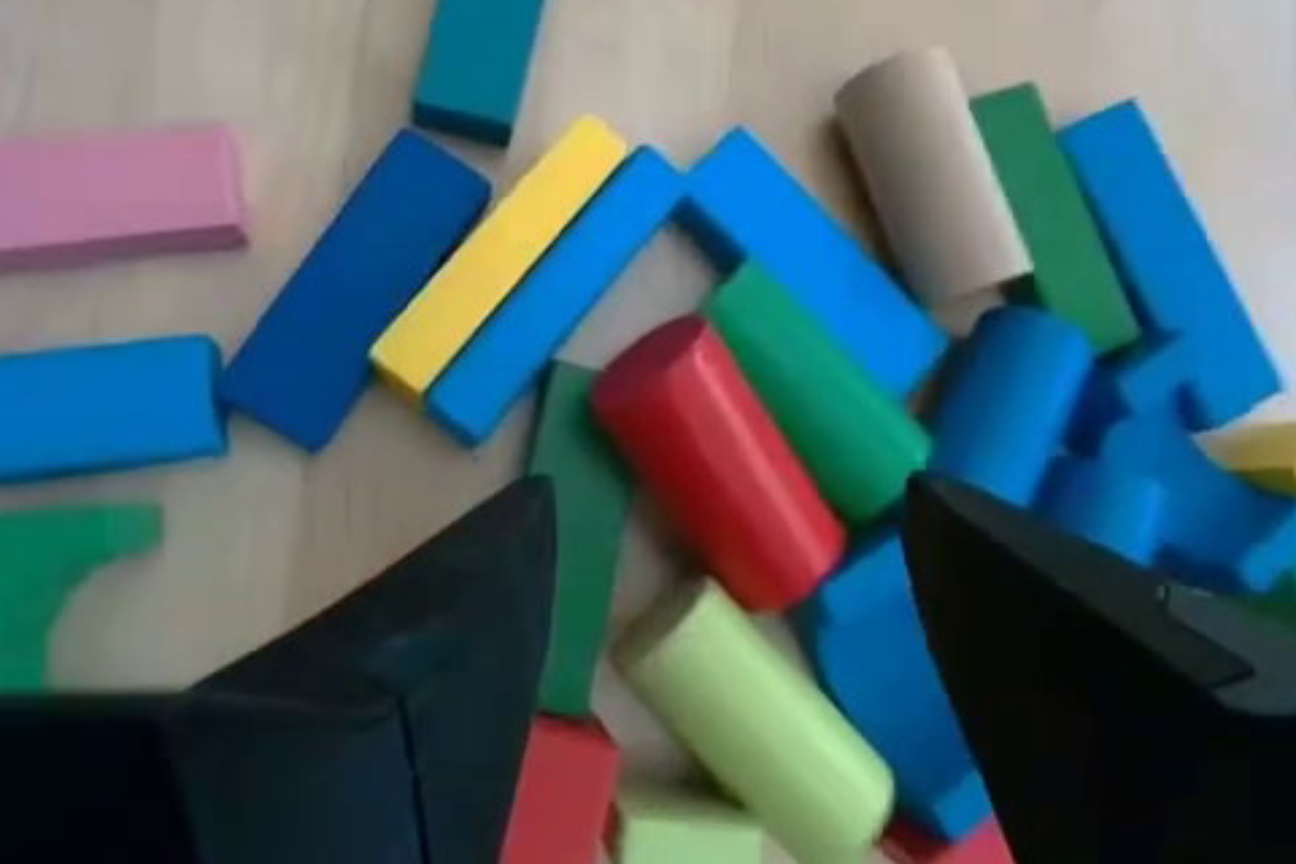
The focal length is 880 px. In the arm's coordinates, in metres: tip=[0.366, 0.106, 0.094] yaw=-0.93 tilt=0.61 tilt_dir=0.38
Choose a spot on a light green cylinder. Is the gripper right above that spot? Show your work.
Light green cylinder: pixel (757, 722)
Spot straight below the gripper: (623, 553)
Gap right in the picture ≈ 0.026 m
Gap up in the picture ≈ -0.035 m
Picture right, in the arm's axes = (cos(yaw), sin(yaw)) = (cos(-0.93), sin(-0.93)) = (0.598, -0.802)
Picture up, in the arm's axes = (-sin(yaw), cos(yaw)) = (0.802, 0.598)
Move = gap right × picture right + gap up × picture up = 0.026 × (0.598, -0.802) + (-0.035) × (0.802, 0.598) = (-0.013, -0.042) m
New position = tip + move = (0.366, 0.106) + (-0.013, -0.042) = (0.353, 0.064) m
Distance to move = √((-0.013)² + (-0.042)²) = 0.044 m
Lined up (within 0.02 m)? 0.044 ≥ 0.02, so no
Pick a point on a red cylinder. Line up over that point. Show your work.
Red cylinder: pixel (722, 457)
Spot straight below the gripper: (623, 553)
Gap right in the picture ≈ 0.017 m
Gap up in the picture ≈ 0.017 m
Picture right, in the arm's axes = (cos(yaw), sin(yaw)) = (cos(-0.93), sin(-0.93)) = (0.598, -0.802)
Picture up, in the arm's axes = (-sin(yaw), cos(yaw)) = (0.802, 0.598)
Move = gap right × picture right + gap up × picture up = 0.017 × (0.598, -0.802) + 0.017 × (0.802, 0.598) = (0.024, -0.003) m
New position = tip + move = (0.366, 0.106) + (0.024, -0.003) = (0.390, 0.103) m
Distance to move = √(0.024² + (-0.003)²) = 0.024 m
Lined up to begin with (within 0.02 m)? 0.024 ≥ 0.02, so no
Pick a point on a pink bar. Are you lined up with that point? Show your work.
Pink bar: pixel (31, 195)
Spot straight below the gripper: (623, 553)
Gap right in the picture ≈ -0.125 m
Gap up in the picture ≈ 0.070 m
Picture right, in the arm's axes = (cos(yaw), sin(yaw)) = (cos(-0.93), sin(-0.93)) = (0.598, -0.802)
Picture up, in the arm's axes = (-sin(yaw), cos(yaw)) = (0.802, 0.598)
Move = gap right × picture right + gap up × picture up = -0.125 × (0.598, -0.802) + 0.070 × (0.802, 0.598) = (-0.019, 0.142) m
New position = tip + move = (0.366, 0.106) + (-0.019, 0.142) = (0.347, 0.248) m
Distance to move = √((-0.019)² + 0.142²) = 0.143 m
Lined up (within 0.02 m)? 0.143 ≥ 0.02, so no
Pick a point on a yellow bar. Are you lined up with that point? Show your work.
Yellow bar: pixel (500, 257)
Spot straight below the gripper: (623, 553)
Gap right in the picture ≈ -0.029 m
Gap up in the picture ≈ 0.062 m
Picture right, in the arm's axes = (cos(yaw), sin(yaw)) = (cos(-0.93), sin(-0.93)) = (0.598, -0.802)
Picture up, in the arm's axes = (-sin(yaw), cos(yaw)) = (0.802, 0.598)
Move = gap right × picture right + gap up × picture up = -0.029 × (0.598, -0.802) + 0.062 × (0.802, 0.598) = (0.032, 0.060) m
New position = tip + move = (0.366, 0.106) + (0.032, 0.060) = (0.398, 0.166) m
Distance to move = √(0.032² + 0.060²) = 0.068 m
Lined up (within 0.02 m)? 0.068 ≥ 0.02, so no
